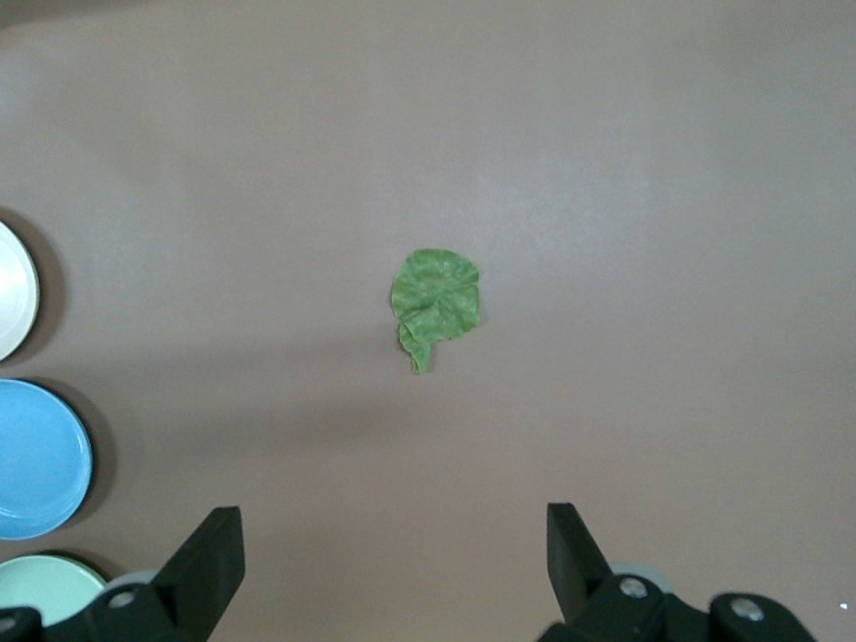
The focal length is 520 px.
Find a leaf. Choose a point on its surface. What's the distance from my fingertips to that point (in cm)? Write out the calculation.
Where the fingertips would meet: pixel (396, 511), depth ≈ 16.4 cm
Leaf: pixel (435, 286), depth ≈ 61.1 cm
Forward = object depth − fingertip depth = 61.1 − 16.4 = 44.7 cm
Right of the fingertips ≈ 1.6 cm
Down from the fingertips ≈ -10.2 cm
Distance = √(forward² + right² + down²) = √(44.7² + 1.6² + (-10.2)²) = 45.9 cm
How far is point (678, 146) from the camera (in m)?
0.591
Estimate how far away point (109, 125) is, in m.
0.601
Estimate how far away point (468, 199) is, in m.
0.601
